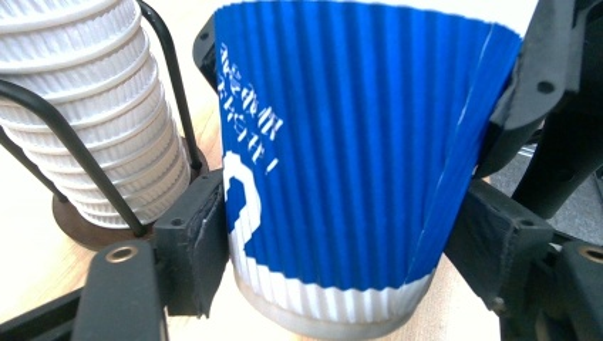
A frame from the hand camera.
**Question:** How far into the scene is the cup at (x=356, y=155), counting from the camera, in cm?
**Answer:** 5.3 centimetres

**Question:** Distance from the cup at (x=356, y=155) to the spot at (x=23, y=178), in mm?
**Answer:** 285 millimetres

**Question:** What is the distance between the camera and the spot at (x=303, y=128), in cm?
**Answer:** 5.3 centimetres

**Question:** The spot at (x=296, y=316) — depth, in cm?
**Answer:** 6.9 centimetres

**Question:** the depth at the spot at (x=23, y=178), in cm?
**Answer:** 23.3 centimetres

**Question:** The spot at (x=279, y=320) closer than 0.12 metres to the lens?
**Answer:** yes

